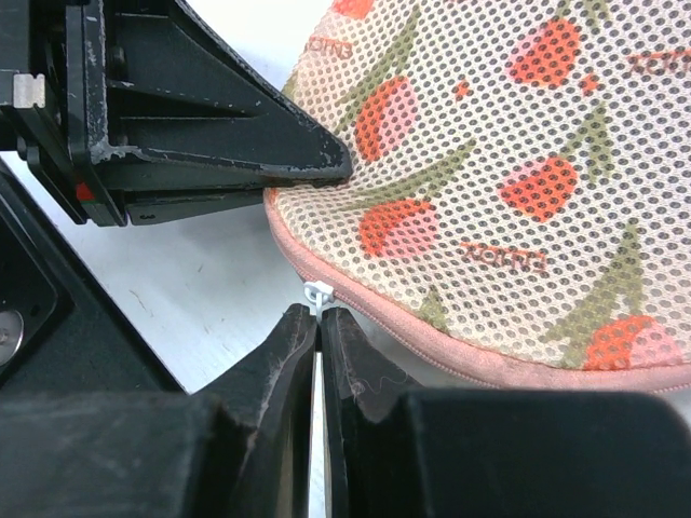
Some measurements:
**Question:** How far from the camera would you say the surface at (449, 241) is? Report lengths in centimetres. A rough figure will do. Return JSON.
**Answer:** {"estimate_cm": 14}

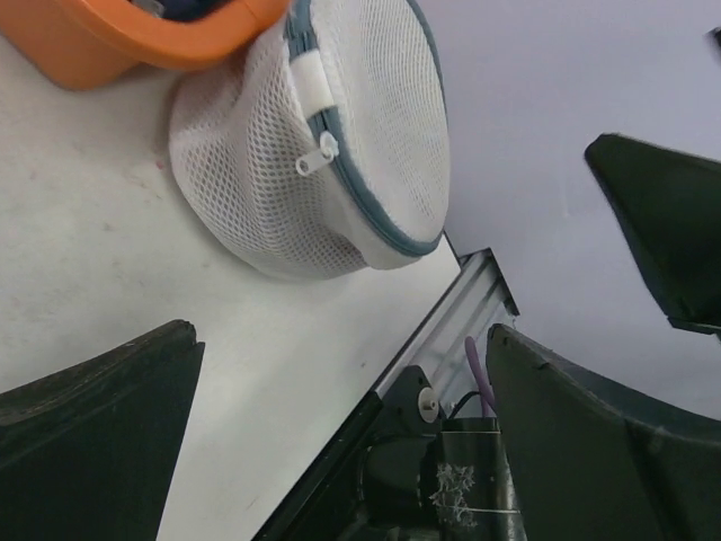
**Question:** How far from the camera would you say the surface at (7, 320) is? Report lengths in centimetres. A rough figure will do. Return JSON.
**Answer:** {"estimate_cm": 22}

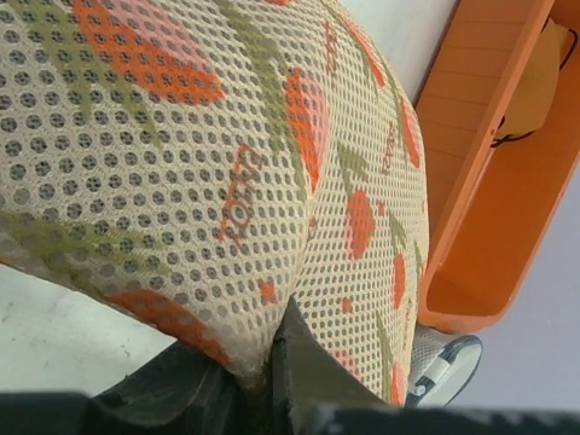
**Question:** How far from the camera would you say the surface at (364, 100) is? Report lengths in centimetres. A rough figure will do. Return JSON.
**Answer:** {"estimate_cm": 17}

